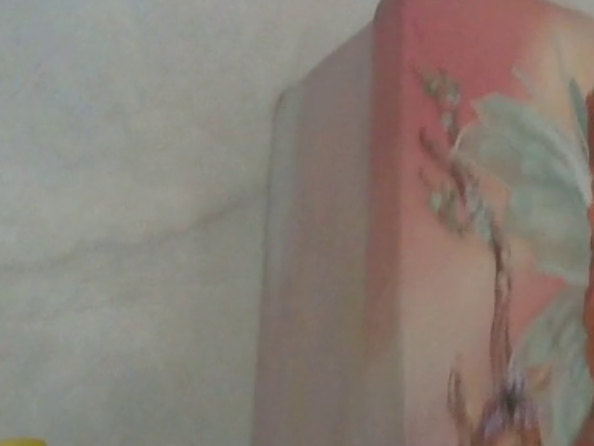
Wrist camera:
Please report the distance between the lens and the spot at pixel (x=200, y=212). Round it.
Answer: 21 cm
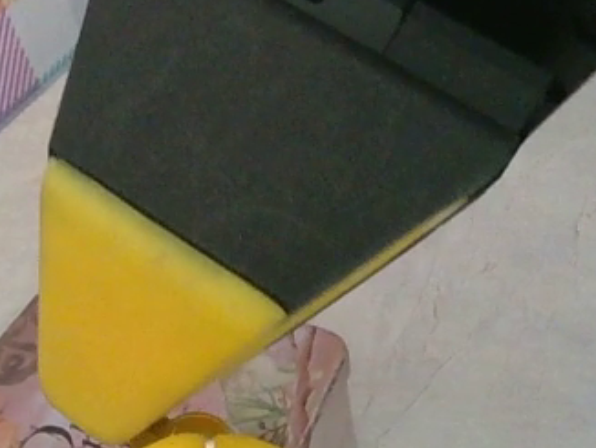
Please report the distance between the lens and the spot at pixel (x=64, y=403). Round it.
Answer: 10 cm
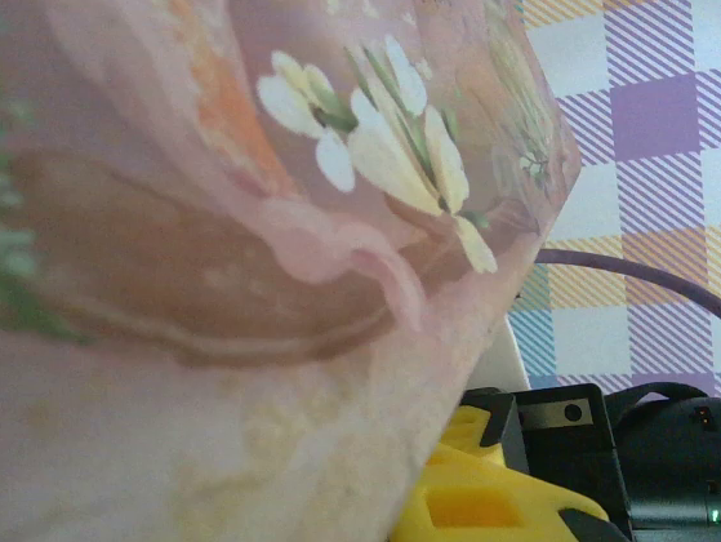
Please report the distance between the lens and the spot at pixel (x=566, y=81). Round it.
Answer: 61 cm
